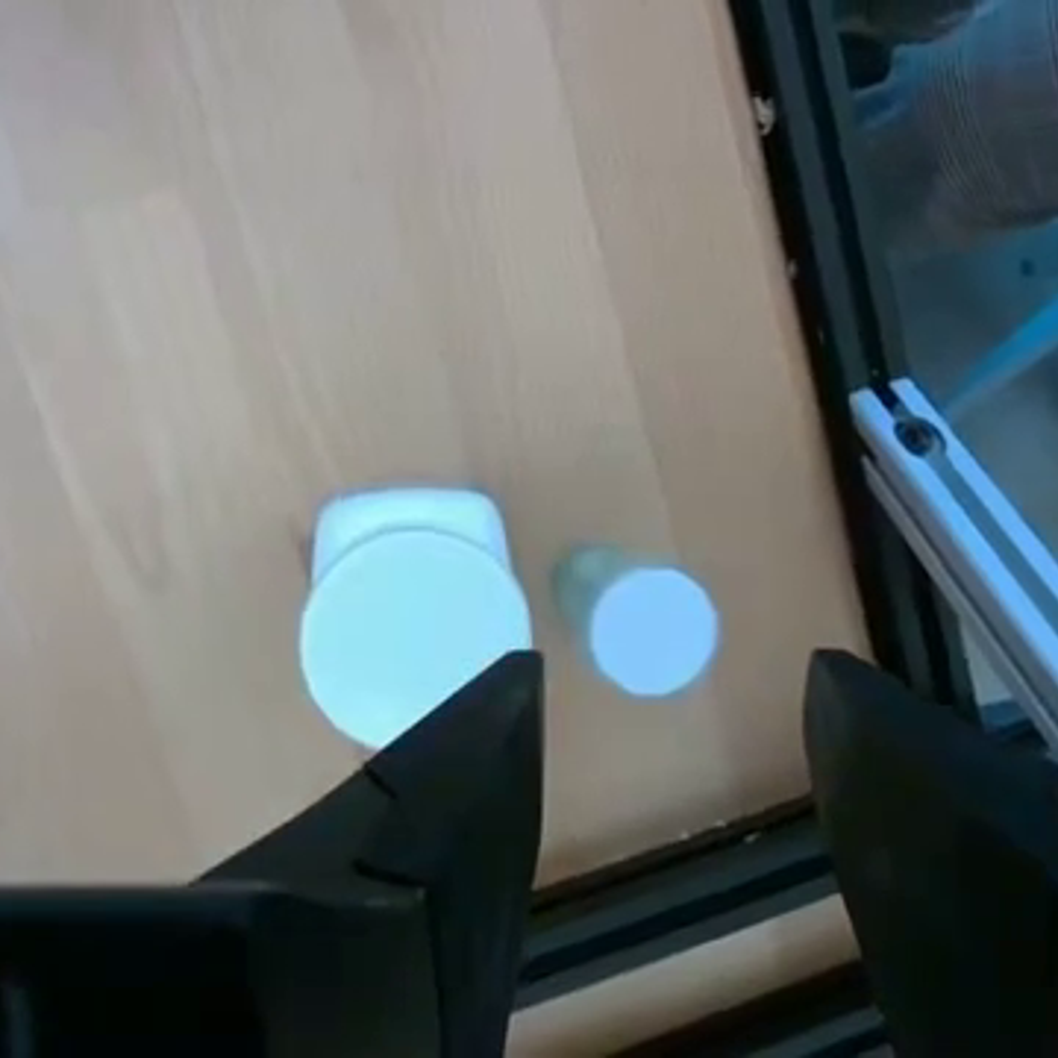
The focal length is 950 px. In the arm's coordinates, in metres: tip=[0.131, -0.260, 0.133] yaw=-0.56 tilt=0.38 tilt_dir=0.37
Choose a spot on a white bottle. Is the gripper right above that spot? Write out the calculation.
White bottle: pixel (418, 615)
Where the gripper would land: (499, 585)
Error right in the picture ≈ -0.025 m
Error up in the picture ≈ 0.003 m
Picture right, in the arm's axes = (cos(yaw), sin(yaw)) = (cos(-0.56), sin(-0.56)) = (0.847, -0.531)
Picture up, in the arm's axes = (-sin(yaw), cos(yaw)) = (0.531, 0.847)
Move = error right × picture right + error up × picture up = -0.025 × (0.847, -0.531) + 0.003 × (0.531, 0.847) = (-0.020, 0.016) m
New position = tip + move = (0.131, -0.260) + (-0.020, 0.016) = (0.111, -0.244) m
Length of the move = √((-0.020)² + 0.016²) = 0.026 m
Lined up (within 0.02 m)? 0.026 ≥ 0.02, so no
